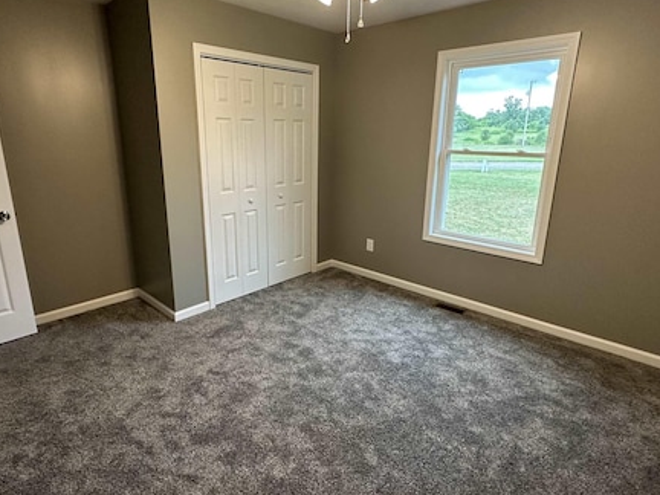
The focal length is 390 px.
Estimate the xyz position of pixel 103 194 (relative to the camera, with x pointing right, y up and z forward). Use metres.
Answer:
(-1.80, 0.42, 3.00)

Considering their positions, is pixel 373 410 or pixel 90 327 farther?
pixel 90 327

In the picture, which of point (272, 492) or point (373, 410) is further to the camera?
point (373, 410)

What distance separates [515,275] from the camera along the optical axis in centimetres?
305

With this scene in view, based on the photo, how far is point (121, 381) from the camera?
7.41ft

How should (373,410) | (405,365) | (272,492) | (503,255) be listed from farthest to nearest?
(503,255), (405,365), (373,410), (272,492)

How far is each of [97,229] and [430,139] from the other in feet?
9.12

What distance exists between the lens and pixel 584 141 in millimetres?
2565

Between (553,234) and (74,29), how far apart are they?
3.65 metres

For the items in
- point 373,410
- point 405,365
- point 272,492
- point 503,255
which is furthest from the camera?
point 503,255

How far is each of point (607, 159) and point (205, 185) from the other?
8.88ft

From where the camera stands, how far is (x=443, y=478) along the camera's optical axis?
5.65 feet

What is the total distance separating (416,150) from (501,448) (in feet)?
7.46

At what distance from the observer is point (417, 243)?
3.53 m

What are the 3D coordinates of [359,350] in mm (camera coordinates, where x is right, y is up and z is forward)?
(191, -687, 2669)

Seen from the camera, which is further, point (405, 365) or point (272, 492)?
point (405, 365)

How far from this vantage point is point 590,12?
241cm

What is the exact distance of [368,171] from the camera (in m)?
3.70

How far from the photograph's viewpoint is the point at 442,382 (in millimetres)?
2364

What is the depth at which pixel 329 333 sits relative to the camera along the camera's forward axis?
2.86 meters

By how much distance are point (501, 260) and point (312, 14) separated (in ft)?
7.95

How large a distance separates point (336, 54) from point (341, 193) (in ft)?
4.33

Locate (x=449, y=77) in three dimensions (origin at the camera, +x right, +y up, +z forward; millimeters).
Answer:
(918, 1322, 3045)
